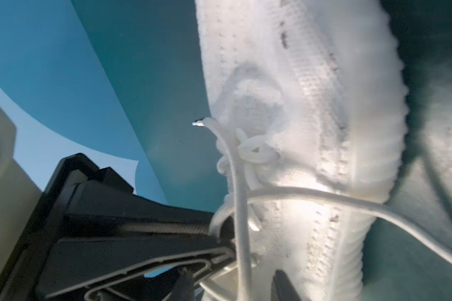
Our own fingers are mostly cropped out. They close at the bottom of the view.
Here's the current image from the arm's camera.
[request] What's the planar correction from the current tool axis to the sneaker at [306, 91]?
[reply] right by 2.9 centimeters and up by 5.3 centimeters
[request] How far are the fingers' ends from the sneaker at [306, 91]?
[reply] approximately 6.9 centimeters
